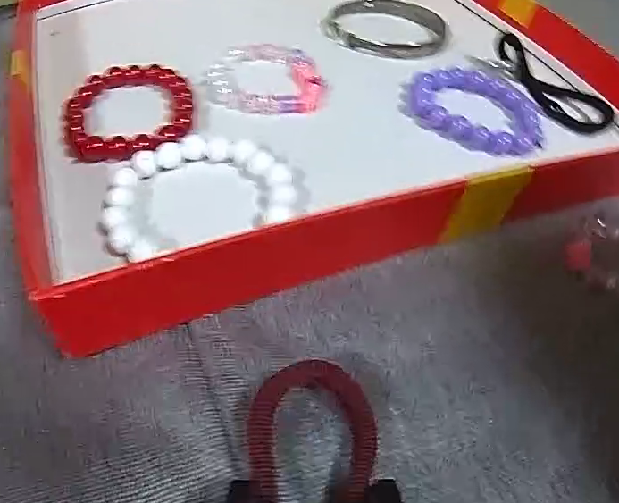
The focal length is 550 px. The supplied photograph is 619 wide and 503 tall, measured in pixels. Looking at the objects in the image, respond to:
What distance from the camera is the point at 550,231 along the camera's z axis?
186mm

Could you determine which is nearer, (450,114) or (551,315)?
(551,315)

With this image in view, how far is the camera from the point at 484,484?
124 millimetres

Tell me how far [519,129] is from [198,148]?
132 mm

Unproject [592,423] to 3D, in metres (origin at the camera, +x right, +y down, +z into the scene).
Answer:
(0.082, 0.046, 0.136)

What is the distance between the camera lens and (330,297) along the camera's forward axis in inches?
6.35

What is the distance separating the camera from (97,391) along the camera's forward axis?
0.447 ft

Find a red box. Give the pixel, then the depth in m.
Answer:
(270, 271), 0.153 m

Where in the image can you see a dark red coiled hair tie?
(313,448)

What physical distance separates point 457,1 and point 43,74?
25.5cm

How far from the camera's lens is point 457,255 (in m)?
0.175

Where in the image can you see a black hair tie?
(539, 88)

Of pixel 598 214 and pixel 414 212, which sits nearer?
pixel 414 212

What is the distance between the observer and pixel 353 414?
0.434ft

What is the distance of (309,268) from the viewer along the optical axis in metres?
0.159

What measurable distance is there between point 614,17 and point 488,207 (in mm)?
360

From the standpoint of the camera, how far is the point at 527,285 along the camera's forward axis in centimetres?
16.9

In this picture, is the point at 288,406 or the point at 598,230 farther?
the point at 598,230

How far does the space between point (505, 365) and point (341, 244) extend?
0.192 ft

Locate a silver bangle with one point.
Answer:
(386, 24)

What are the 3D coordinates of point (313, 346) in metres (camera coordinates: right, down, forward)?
(0.001, 0.026, 0.149)
